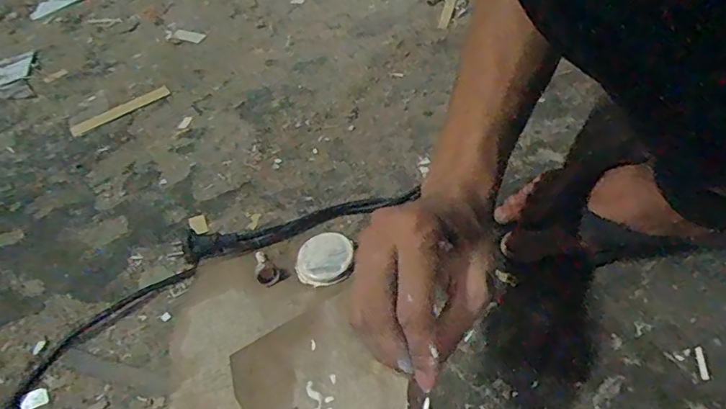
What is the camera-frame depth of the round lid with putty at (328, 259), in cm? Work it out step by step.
Opposite edges: (296, 260), (353, 259)
Real size across the view ≈ 5.6 cm
Size in pixels = sqrt((353 - 296)^2 + (260 - 259)^2) = 57 px
Focal length ≈ 500 px
Depth = focal length * real size / size in pixels = 500 * 5.6 / 57 = 49.1 cm
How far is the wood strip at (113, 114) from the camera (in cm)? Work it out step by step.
Opposite edges: (71, 133), (169, 89)
Real size across the view ≈ 14.7 cm
Size in pixels = sqrt((169 - 71)^2 + (133 - 89)^2) = 107 px
Depth = focal length * real size / size in pixels = 500 * 14.7 / 107 = 68.7 cm
